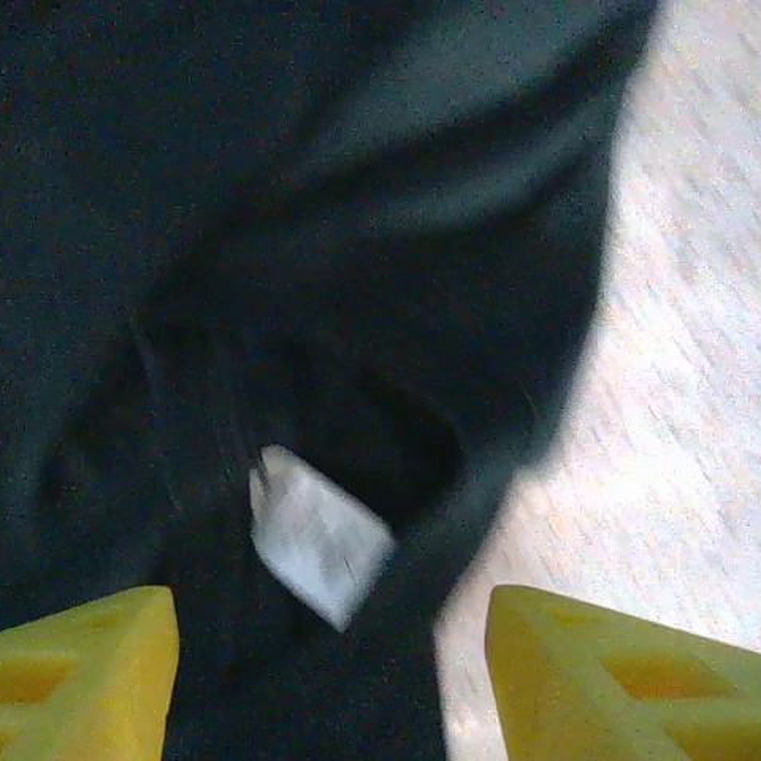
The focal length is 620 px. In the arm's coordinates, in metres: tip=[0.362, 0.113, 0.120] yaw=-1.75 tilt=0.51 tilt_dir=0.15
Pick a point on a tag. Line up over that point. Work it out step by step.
Tag: at (316, 539)
Going straight down, the gripper lands at: (386, 504)
Error right in the image ≈ -0.022 m
Error up in the image ≈ -0.012 m
Image right, in the arm's axes = (cos(yaw), sin(yaw)) = (cos(-1.75), sin(-1.75)) = (-0.178, -0.984)
Image up, in the arm's axes = (-sin(yaw), cos(yaw)) = (0.984, -0.178)
Move = error right × image right + error up × image up = -0.022 × (-0.178, -0.984) + (-0.012) × (0.984, -0.178) = (-0.008, 0.024) m
Target = tip + move = (0.362, 0.113) + (-0.008, 0.024) = (0.354, 0.137) m
Length of the move = √((-0.008)² + 0.024²) = 0.025 m
Lined up before moving (within 0.02 m)? 0.025 ≥ 0.02, so no
